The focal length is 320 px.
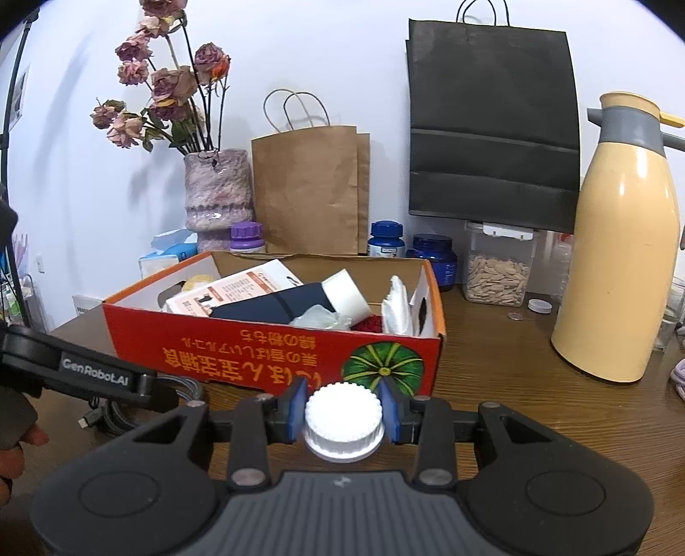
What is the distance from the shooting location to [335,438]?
4.18 inches

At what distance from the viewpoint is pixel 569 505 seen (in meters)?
0.039

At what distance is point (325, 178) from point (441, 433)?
48.6 cm

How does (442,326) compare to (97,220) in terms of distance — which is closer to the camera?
(442,326)

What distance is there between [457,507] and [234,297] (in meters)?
0.314

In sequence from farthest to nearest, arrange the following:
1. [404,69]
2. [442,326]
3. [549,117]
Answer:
1. [404,69]
2. [549,117]
3. [442,326]

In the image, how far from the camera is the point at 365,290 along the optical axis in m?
0.445

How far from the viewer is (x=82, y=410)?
212mm

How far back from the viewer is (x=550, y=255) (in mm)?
489

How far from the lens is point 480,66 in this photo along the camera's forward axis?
330 mm

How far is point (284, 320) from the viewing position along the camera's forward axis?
0.291m

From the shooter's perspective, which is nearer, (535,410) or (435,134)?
(535,410)

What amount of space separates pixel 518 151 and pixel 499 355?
284 millimetres

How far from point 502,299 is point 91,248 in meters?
1.202

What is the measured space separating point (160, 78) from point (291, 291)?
0.416 m

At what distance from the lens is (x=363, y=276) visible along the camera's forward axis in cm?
43.8

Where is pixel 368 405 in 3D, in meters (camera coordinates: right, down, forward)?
(0.010, 0.037, 0.119)

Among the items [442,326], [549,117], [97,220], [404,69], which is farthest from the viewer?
[97,220]

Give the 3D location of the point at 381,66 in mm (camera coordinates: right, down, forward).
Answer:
(69, -440, 452)

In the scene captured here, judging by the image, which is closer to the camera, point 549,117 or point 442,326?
point 442,326

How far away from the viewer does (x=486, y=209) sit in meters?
0.397

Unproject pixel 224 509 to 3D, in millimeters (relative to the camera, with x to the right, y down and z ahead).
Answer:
(-21, 36, 45)

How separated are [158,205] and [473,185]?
73.5cm
